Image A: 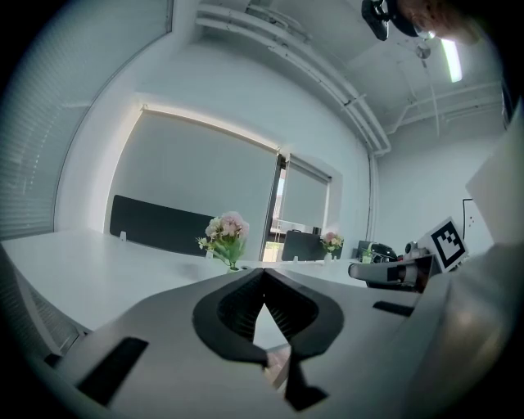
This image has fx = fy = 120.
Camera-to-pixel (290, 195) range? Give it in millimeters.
1173 mm.

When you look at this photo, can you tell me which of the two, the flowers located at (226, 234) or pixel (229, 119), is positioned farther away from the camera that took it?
Pixel (229, 119).

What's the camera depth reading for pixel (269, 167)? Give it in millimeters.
1049 mm.

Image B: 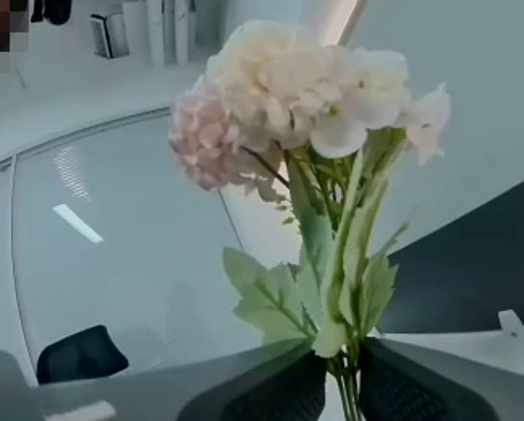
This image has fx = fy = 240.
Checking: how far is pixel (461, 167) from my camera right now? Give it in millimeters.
429 mm.

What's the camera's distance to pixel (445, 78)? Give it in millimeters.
407 mm.

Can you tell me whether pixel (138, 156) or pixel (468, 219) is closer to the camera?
Pixel (468, 219).

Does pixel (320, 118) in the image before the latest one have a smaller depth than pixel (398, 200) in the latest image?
No.

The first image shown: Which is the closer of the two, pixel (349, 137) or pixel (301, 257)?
Pixel (301, 257).

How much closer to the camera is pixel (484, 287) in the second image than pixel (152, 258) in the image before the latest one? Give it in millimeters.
153 mm.

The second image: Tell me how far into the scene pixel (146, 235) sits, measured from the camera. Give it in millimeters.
1197 mm.

